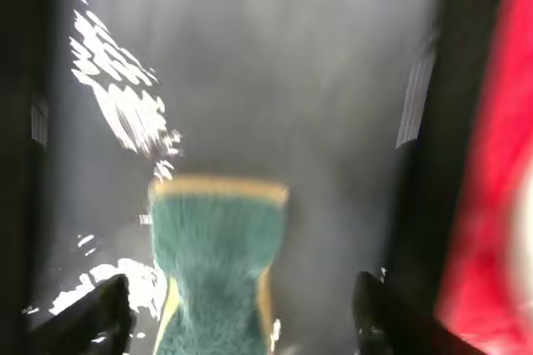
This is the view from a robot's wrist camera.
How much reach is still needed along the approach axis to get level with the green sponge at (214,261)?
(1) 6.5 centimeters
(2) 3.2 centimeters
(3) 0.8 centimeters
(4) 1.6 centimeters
2
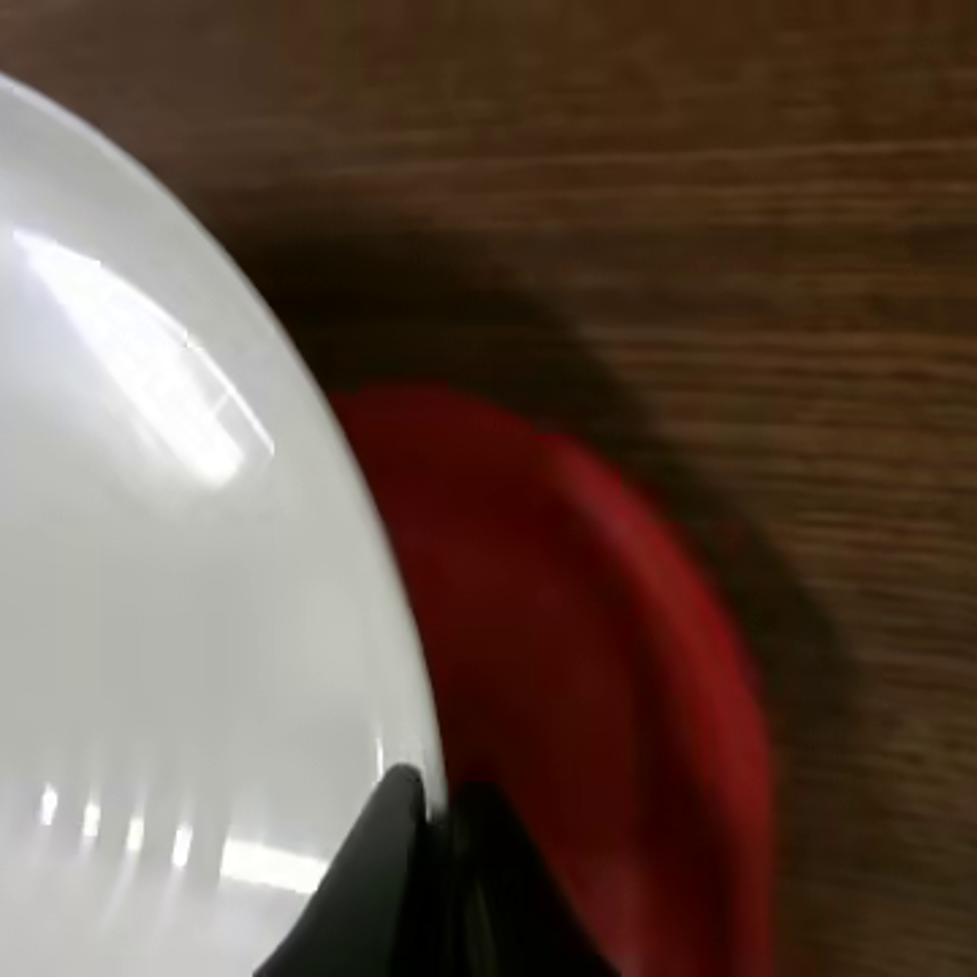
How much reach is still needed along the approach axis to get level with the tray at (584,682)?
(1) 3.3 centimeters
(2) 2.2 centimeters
2
